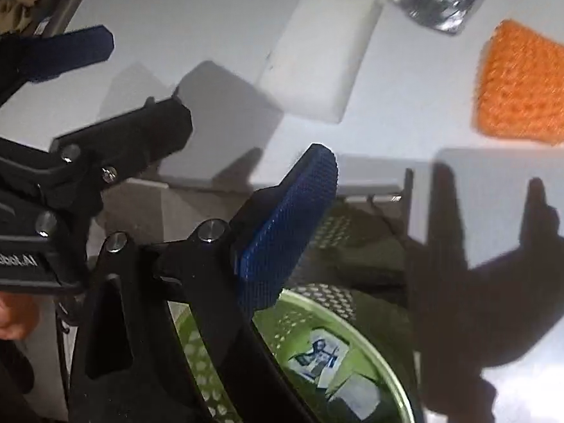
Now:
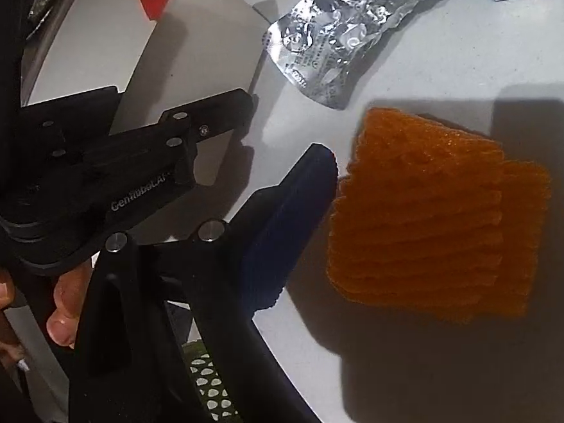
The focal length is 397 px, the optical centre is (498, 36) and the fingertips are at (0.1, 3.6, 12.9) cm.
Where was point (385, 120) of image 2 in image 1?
[515, 31]
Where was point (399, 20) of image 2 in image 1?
out of view
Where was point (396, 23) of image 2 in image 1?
out of view
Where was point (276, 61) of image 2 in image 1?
[399, 4]
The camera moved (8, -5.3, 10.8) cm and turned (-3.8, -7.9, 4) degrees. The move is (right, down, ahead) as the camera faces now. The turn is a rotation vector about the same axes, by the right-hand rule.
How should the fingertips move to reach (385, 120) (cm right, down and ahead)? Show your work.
Match in image 1: (515, 31)
Lens distortion: small
Corrected for the turn = (515, 31) rotated by (3.8, 7.9, -4) degrees = (569, 1)
Parallax in x = 569 - 385 = 184 px
Pixels from centre = 569 - 498 = 71 px
Depth = (focal length * move right - pixels from centre * move ahead) / parallax = (397 * 8 - 71 * 10.8) / 184 = (3176 - 766.8) / 184 = 2409.2 / 184 = 13.1 cm
Right of the camera ≈ -3.9 cm
Down from the camera ≈ 2.9 cm
Offset = (right, down, depth) - fingertips = (-3.9, 2.9, 13.1) - (0.1, 3.6, 12.9) = (-4.0, -0.7, 0.2) cm
Between the fingers? maybe
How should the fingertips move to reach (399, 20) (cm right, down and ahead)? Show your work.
Match in image 1: out of view, so can't triangulate
Estimated depth ≈ 19.9 cm
Right of the camera = (x - centre x) * depth / focal length = (399 - 498) * 19.9 / 397 = -5.0 cm
Down from the camera = (y - centre y) * depth / focal length = (20 - 36) * 19.9 / 397 = -0.8 cm
Offset = (right, down, depth) - fingertips = (-5.0, -0.8, 19.9) - (0.1, 3.6, 12.9) = (-5.1, -4.4, 7.0) cm
Between the fingers? no
